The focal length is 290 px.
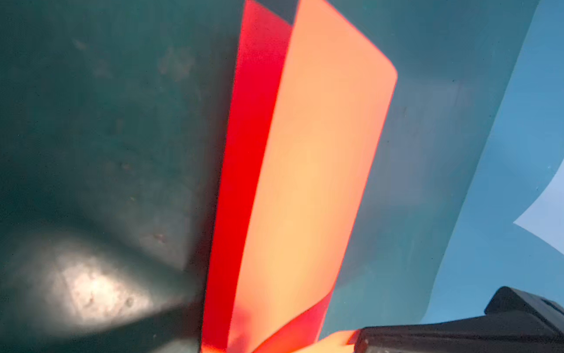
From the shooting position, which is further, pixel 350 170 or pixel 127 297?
pixel 350 170

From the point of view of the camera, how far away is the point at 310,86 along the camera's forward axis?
3.81 inches

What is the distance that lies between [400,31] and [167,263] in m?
0.144

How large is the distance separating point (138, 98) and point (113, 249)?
0.034 meters

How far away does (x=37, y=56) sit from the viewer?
0.046m

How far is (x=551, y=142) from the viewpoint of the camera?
542 mm

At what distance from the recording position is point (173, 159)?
72 mm

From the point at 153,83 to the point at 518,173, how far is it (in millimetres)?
640

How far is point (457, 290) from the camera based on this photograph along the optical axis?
0.587 metres

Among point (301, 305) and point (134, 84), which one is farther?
point (301, 305)

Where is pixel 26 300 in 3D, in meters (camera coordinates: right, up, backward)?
(-0.052, -0.023, -0.050)

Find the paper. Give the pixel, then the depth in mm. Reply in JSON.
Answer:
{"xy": [308, 166], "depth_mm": 108}

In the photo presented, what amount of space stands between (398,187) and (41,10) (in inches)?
8.93

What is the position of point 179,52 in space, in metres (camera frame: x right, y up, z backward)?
(-0.024, 0.026, -0.067)

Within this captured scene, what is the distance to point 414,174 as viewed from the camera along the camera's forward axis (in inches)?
10.31

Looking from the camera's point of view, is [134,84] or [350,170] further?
[350,170]

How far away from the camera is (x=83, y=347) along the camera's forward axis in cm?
6.2

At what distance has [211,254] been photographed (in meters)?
0.091
